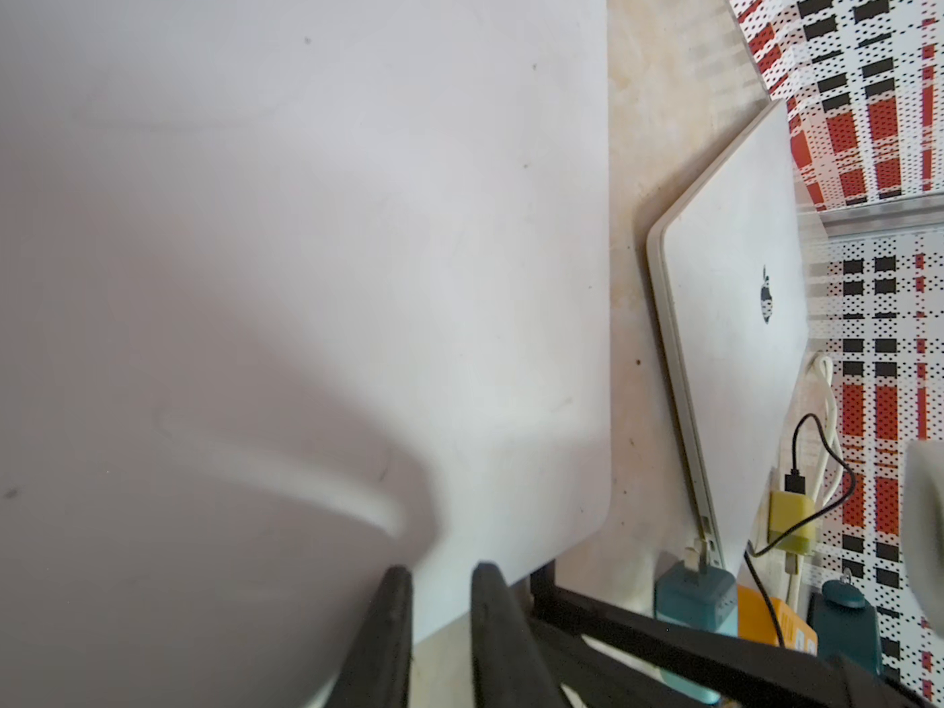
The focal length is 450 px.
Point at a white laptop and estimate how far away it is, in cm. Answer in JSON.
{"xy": [723, 251], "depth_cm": 25.5}
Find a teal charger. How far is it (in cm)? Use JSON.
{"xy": [696, 599], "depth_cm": 20.9}
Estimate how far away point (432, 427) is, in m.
0.103
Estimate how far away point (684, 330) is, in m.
0.217
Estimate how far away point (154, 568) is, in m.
0.067
